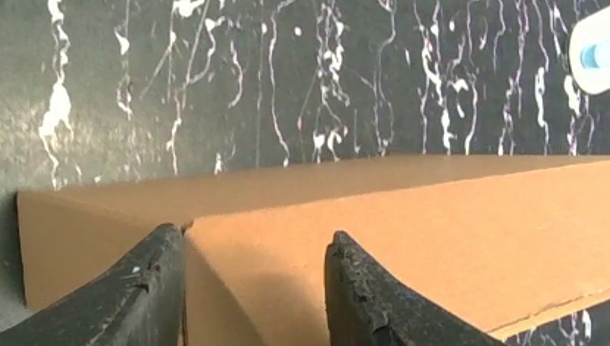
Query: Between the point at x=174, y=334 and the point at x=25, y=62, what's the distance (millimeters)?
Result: 238 millimeters or so.
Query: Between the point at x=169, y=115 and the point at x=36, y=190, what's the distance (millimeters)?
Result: 94 millimeters or so.
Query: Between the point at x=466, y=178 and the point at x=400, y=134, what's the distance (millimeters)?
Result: 224 millimeters or so.
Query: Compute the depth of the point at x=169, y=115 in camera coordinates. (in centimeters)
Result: It's 36.3 centimeters away.
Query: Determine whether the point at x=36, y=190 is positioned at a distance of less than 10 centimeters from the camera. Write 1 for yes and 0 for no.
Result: 0
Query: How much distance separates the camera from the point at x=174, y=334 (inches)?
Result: About 5.0 inches from the camera.
